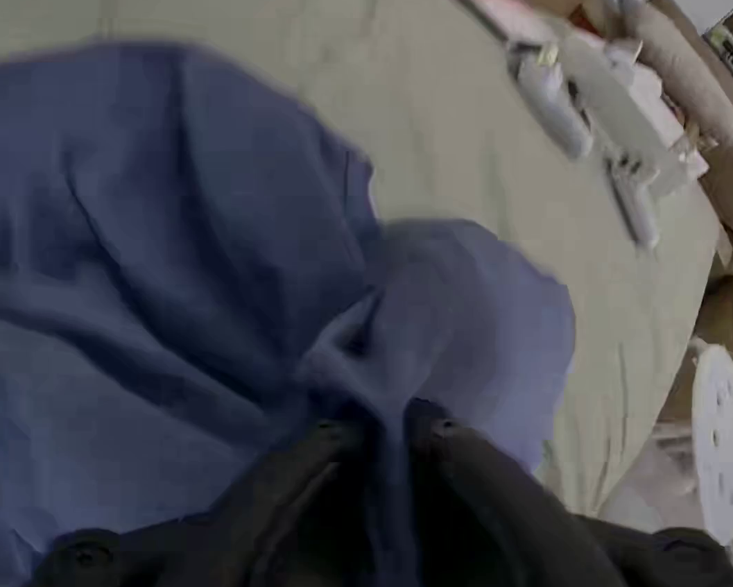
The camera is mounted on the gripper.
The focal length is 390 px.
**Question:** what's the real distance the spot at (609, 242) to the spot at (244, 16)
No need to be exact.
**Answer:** 378 millimeters

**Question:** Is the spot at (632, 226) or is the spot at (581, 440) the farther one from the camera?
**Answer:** the spot at (632, 226)

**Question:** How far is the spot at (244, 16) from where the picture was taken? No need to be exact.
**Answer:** 239 millimeters

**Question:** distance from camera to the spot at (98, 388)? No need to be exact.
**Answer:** 129 millimeters

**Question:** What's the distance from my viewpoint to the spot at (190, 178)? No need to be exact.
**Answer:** 152 millimeters

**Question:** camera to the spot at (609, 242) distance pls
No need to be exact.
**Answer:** 331 millimeters

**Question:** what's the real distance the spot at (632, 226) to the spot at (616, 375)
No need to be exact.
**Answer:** 199 millimeters

